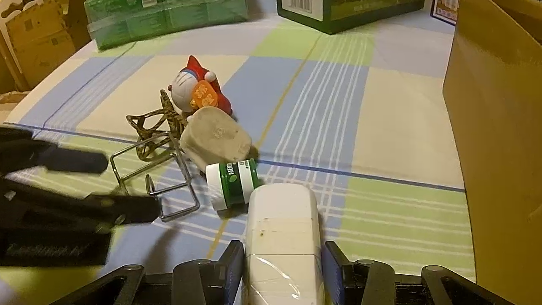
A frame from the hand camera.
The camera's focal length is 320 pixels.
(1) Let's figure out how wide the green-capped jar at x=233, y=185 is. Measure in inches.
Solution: The green-capped jar at x=233, y=185: about 1.3 in.
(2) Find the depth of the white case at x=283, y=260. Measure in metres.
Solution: That's 0.135 m.
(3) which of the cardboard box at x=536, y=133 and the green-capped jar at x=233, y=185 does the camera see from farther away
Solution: The green-capped jar sits farther back.
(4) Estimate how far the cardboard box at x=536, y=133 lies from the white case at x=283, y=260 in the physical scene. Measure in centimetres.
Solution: My estimate is 13.2 cm.
